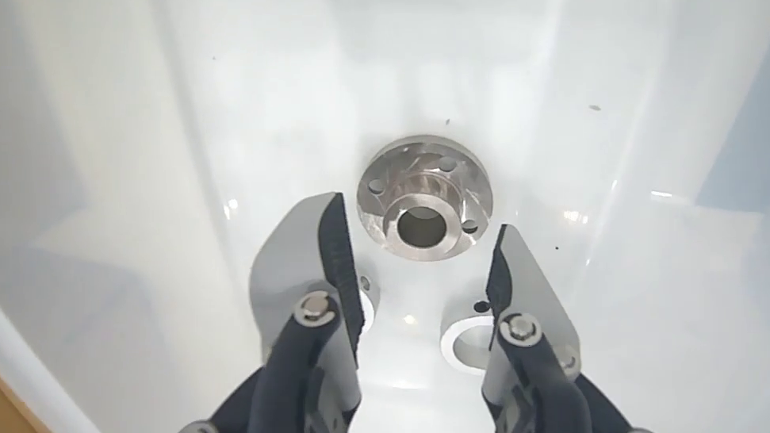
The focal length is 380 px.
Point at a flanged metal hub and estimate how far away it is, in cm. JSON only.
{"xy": [424, 201], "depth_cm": 13.7}
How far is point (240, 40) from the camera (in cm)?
13.5
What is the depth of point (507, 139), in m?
0.146
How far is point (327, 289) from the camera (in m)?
0.092
